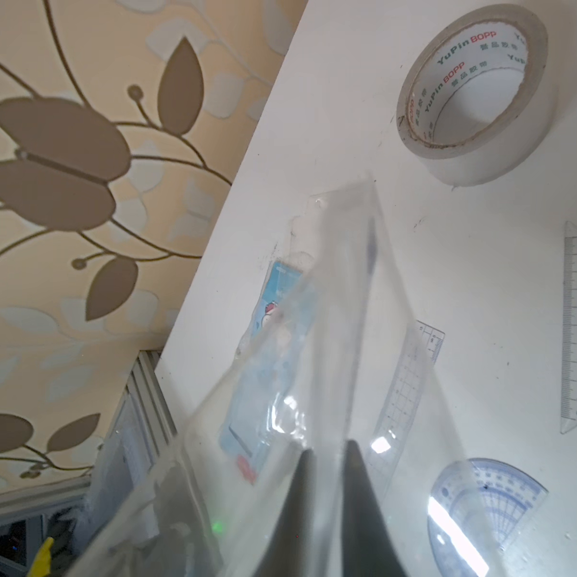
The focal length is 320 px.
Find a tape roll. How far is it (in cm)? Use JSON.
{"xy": [473, 121], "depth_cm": 24.5}
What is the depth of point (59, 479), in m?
0.617
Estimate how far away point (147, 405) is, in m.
0.538
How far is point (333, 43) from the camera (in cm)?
37.7
